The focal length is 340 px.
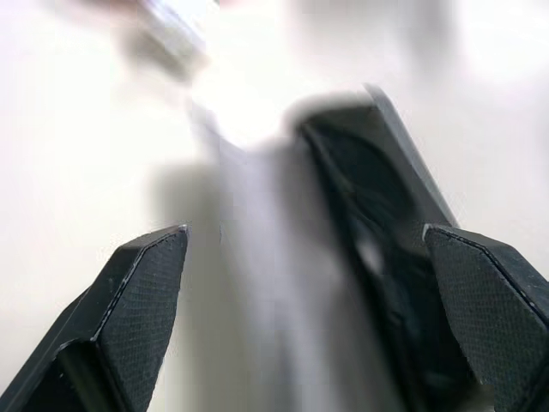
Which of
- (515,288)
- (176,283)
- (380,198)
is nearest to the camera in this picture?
(515,288)

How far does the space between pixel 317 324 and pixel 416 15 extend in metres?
0.238

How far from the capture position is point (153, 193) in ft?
0.612

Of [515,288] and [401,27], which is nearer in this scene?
[515,288]

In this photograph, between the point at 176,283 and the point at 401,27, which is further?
the point at 401,27

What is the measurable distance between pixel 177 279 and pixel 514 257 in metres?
0.081

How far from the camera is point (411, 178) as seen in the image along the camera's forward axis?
0.157 meters

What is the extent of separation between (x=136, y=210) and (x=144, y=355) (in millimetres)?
126

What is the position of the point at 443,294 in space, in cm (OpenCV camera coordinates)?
(4.6, 2.4, 9.1)

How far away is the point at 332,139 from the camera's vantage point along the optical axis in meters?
0.174

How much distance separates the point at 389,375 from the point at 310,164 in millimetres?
112

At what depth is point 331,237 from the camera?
17.3 cm

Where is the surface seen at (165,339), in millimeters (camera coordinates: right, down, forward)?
(-26, 32, 81)

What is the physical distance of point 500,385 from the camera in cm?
6.7

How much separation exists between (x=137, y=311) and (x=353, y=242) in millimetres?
117

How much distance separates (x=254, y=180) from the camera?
18.8 centimetres

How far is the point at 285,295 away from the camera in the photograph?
0.520 ft

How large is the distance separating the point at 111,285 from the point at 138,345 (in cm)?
1.4

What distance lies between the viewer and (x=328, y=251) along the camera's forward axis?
0.170m

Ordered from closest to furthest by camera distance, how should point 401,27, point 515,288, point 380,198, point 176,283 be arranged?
point 515,288, point 176,283, point 380,198, point 401,27

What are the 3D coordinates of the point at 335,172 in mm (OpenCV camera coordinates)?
(32, -18, 170)

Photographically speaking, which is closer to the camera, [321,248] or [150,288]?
[150,288]

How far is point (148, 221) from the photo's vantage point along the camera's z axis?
17.8 centimetres
